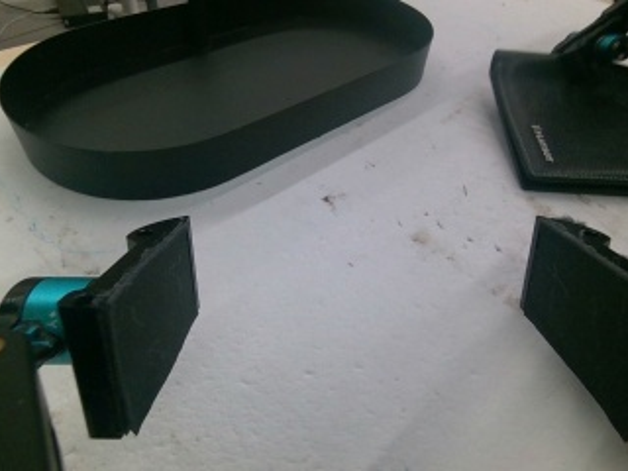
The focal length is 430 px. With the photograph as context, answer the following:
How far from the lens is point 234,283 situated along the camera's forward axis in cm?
18.1

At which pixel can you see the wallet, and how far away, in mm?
(583, 126), 272 mm

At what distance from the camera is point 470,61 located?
378 millimetres

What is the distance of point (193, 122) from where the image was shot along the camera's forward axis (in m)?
0.261

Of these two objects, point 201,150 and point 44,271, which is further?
point 201,150

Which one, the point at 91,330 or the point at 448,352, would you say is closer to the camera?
the point at 91,330

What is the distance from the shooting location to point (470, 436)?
0.143 metres

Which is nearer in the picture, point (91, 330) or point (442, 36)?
point (91, 330)

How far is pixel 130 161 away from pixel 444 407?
0.556 feet

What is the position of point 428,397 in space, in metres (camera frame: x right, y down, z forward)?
(0.041, 0.058, 0.152)

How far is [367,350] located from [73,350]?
0.375 ft

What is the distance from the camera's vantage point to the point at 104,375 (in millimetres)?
70

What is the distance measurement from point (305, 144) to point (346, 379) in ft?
0.497

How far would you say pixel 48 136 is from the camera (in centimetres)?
24.4

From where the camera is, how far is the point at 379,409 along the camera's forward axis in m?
0.148

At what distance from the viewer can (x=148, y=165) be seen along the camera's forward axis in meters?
0.202

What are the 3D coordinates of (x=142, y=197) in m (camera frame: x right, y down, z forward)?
(-0.086, -0.019, 0.213)

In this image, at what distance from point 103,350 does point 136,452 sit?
83mm
